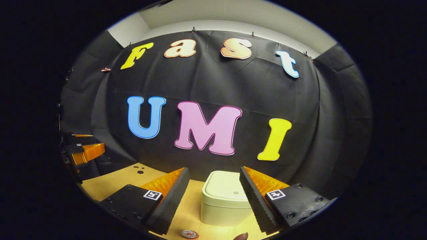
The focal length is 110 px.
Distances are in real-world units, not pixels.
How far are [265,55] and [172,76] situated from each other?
594 millimetres

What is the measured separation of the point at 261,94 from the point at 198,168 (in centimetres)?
63.9

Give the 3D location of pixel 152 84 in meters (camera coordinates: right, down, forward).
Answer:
(-0.384, -0.285, 0.570)

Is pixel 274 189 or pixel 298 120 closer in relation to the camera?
pixel 274 189

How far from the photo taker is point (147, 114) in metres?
0.598

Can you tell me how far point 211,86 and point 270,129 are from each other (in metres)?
0.428

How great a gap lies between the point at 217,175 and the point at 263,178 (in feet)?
1.042

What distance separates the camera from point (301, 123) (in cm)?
50.4

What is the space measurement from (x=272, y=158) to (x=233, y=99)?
46.2 centimetres

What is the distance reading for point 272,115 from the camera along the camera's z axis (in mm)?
530

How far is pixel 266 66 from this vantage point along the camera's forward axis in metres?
0.498

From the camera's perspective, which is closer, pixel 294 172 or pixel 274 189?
pixel 274 189

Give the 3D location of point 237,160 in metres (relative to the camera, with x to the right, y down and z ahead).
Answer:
(0.145, 0.243, 0.596)

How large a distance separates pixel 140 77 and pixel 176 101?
1.194 ft

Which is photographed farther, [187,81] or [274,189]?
[187,81]

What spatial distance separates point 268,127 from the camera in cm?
54.2

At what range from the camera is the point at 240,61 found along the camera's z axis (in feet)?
1.687

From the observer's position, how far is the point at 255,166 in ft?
1.938

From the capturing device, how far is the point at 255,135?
1.831 ft

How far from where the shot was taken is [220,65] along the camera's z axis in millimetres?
535

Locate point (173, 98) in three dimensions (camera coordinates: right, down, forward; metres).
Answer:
(-0.227, -0.165, 0.579)
